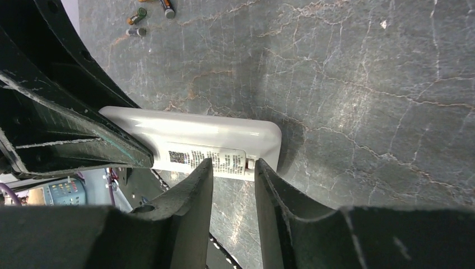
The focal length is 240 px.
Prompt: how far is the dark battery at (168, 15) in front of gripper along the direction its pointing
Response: 18.1 centimetres

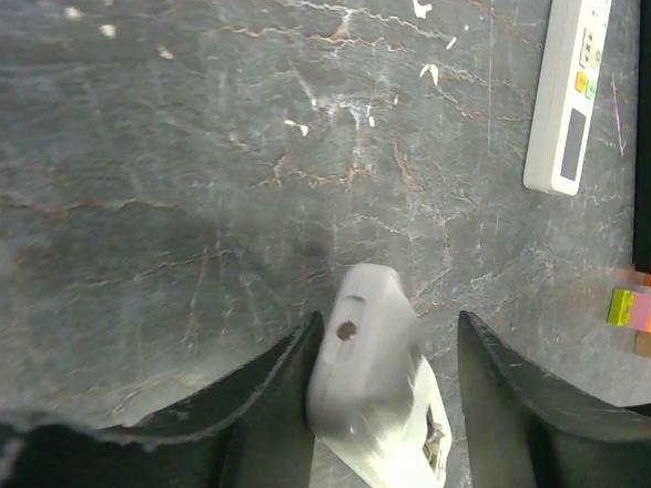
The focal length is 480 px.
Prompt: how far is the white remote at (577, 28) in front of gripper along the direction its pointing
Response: 17.4 centimetres

